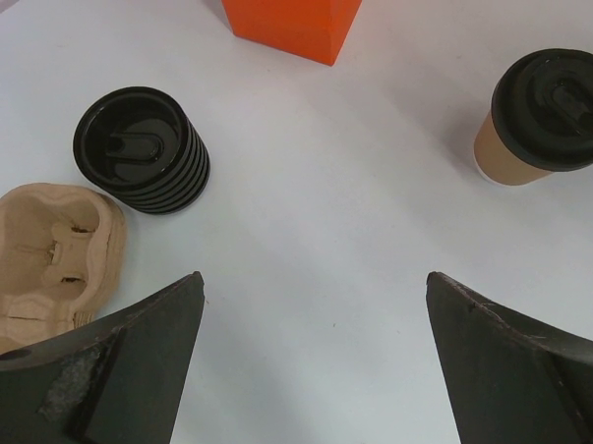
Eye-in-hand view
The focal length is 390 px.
### For the black lid at (561,98), what's the left/right correction for the gripper?
Right 16.4 centimeters

### Tell me whether the jaws would still fall short of the black lid at (561,98) once pushed 30 centimeters along their axis. Return a boolean.
False

